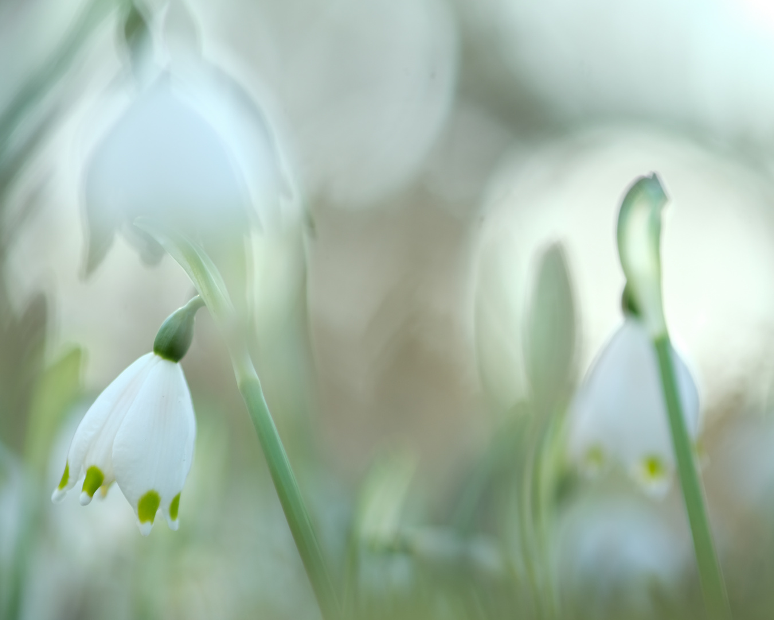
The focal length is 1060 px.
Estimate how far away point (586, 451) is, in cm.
17.6
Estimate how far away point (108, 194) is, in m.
0.147
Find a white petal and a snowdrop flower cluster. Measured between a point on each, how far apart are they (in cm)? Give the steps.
White petal: pixel (156, 438), depth ≈ 13.8 cm
Snowdrop flower cluster: pixel (139, 429), depth ≈ 13.8 cm
Difference in the image plane ≈ 0.2 cm
Depth difference = 13.8 - 13.8 = 0.0 cm
Total distance = √(difference in the image plane² + depth difference²) = √(0.2² + 0.0²) = 0.2 cm
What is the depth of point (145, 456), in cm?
13.7
